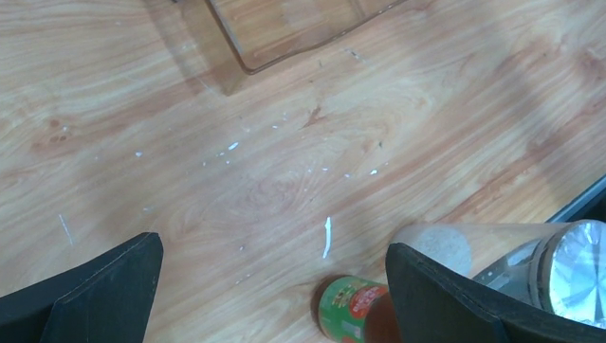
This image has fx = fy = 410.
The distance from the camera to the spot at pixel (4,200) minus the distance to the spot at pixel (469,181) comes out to -15.2 centimetres.
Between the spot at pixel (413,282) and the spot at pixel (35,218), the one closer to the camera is the spot at pixel (413,282).
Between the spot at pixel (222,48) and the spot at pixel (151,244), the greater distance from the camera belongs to the spot at pixel (222,48).
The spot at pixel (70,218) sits 26.5 centimetres from the camera.
